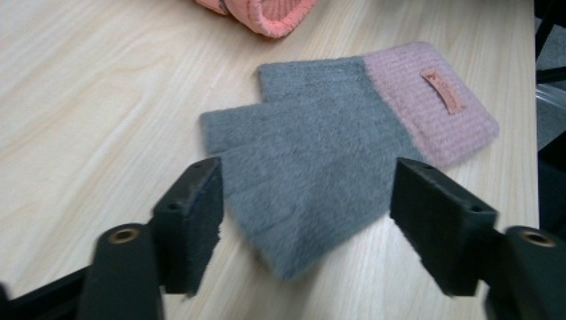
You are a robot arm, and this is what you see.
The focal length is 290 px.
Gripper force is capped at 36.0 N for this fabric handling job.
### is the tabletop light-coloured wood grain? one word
Yes

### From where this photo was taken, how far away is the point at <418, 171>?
8.7 cm

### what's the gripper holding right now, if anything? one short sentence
The gripper isn't holding anything.

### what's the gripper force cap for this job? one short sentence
The gripper force cap is 36.0 N.

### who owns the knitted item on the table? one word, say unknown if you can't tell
Unknown

